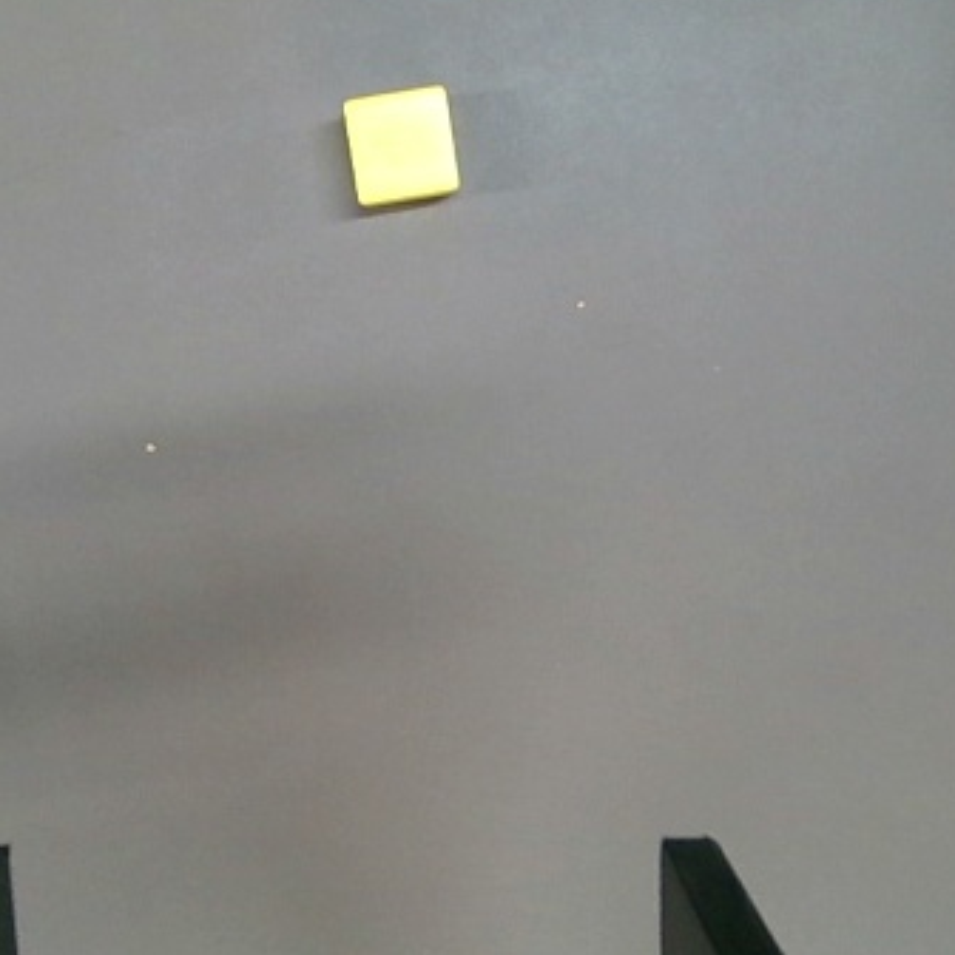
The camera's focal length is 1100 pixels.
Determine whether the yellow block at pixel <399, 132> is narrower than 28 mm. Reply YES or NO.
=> NO
